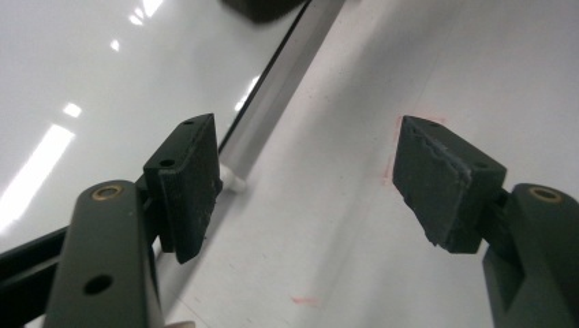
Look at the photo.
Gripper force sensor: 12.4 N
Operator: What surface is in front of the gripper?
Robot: A pale, flat surface with faint red marks.
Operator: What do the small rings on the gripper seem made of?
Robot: Brass-like metal.
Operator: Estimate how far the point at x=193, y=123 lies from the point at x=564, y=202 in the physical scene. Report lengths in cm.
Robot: around 10.7 cm
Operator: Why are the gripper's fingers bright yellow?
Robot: They aren't; they're black.
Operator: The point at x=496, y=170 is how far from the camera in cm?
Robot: around 7.4 cm
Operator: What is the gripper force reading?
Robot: The gripper force reading is 12.4 N.
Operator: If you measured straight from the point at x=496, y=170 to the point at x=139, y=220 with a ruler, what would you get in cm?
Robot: around 8.6 cm
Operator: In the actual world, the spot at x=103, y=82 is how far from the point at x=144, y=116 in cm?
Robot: around 2.6 cm
